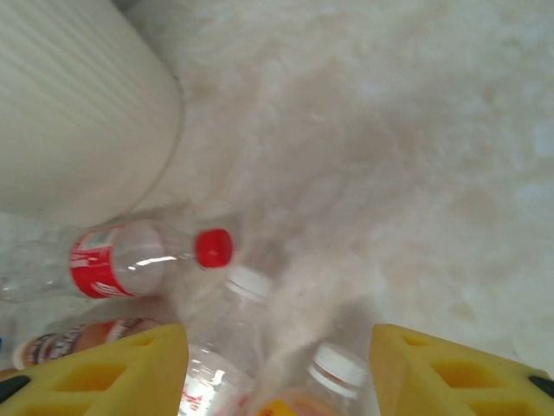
To guide a person at the camera from the bottle at (124, 259) to the white cap at (338, 361), do I say go left or right?
right
From the camera's view, is it false that the bottle at (124, 259) is to the right of the gripper?
yes
Taking the top-left corner as the origin, which would have the minimum y pixel coordinate, the white cap at (338, 361) or the bottle at (124, 259)?
the bottle
If the red cap at (214, 243) and the white cap at (338, 361) traded places, would the red cap at (214, 243) end up to the right or left of the white cap at (338, 361)?
right
If this image loads line by line from the top down, which of the white cap at (338, 361) or the bottle at (124, 259) appears on screen first?
the bottle
